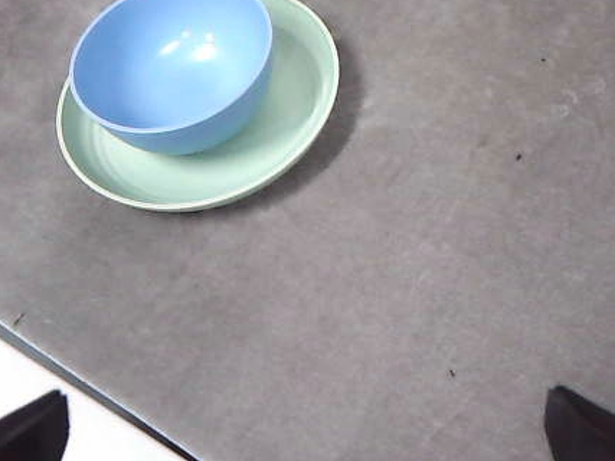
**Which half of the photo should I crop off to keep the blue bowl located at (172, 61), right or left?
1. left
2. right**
2. right

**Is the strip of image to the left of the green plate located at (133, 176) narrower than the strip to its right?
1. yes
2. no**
1. yes

